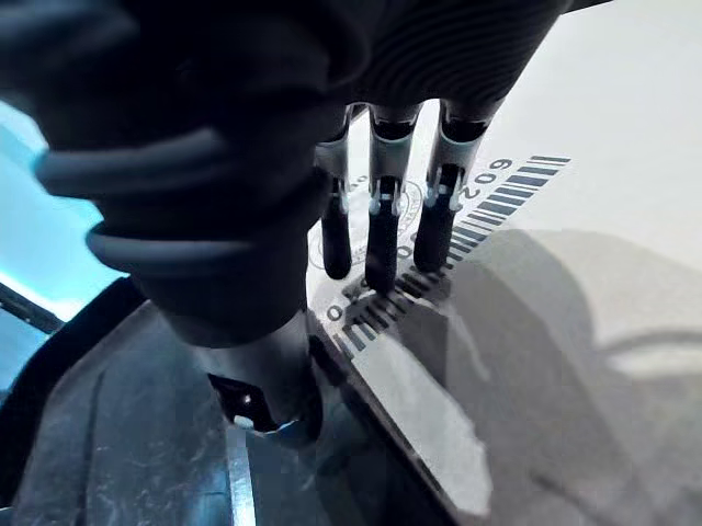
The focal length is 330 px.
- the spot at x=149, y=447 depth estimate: 14 centimeters.
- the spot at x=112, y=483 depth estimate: 14 centimeters.
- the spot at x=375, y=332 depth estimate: 13 centimeters.
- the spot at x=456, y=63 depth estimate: 6 centimeters.
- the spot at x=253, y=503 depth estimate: 10 centimeters.
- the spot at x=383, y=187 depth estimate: 12 centimeters.
